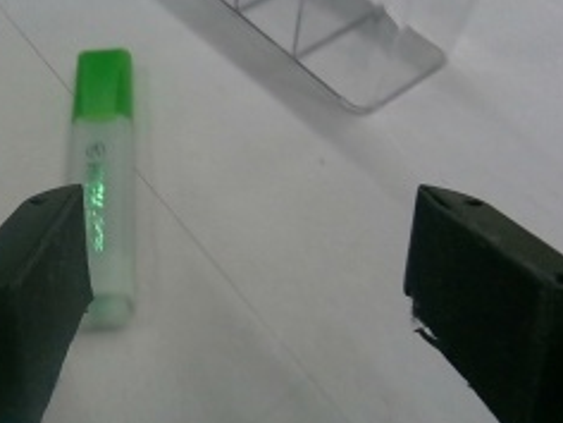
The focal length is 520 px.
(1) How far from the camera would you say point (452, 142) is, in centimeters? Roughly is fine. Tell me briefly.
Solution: Point (452, 142) has a depth from the camera of 22 cm.
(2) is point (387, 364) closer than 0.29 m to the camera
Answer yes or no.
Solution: Yes.
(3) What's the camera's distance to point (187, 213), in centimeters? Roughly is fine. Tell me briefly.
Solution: The camera sees point (187, 213) at a depth of 19 cm.
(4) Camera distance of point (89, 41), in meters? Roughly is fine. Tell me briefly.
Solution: From where the picture was taken, point (89, 41) is about 0.23 m away.
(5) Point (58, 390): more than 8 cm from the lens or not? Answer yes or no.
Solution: Yes.
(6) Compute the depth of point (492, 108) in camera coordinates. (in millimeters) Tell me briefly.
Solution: The estimated depth of point (492, 108) from the camera is 234 mm.
